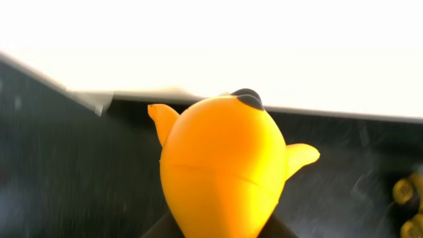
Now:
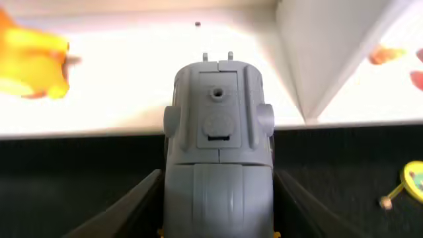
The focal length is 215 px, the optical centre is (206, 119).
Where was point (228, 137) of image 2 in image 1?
moved
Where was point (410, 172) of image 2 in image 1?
out of view
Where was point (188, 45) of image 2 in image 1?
out of view
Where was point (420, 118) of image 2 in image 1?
out of view
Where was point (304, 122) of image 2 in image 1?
out of view
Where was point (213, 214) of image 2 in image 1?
moved
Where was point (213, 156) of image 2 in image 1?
moved
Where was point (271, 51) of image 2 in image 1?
out of view
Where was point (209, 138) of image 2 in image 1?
moved
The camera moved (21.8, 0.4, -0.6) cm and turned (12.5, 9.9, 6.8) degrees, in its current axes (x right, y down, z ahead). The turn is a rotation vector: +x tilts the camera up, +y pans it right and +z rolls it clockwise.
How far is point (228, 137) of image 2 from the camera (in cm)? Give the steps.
Match in image 1: it moved, so can't triangulate
Depth: about 8.7 cm
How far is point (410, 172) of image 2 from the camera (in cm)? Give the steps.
Match in image 1: out of view, so can't triangulate
Depth: about 27.8 cm
